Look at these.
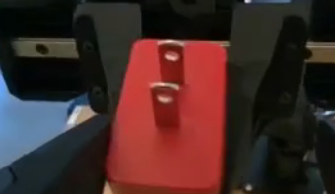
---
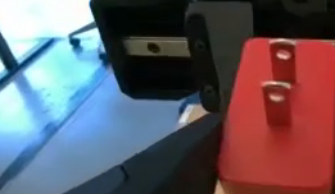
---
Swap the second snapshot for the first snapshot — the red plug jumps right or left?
left
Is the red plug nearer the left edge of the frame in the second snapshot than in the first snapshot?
no
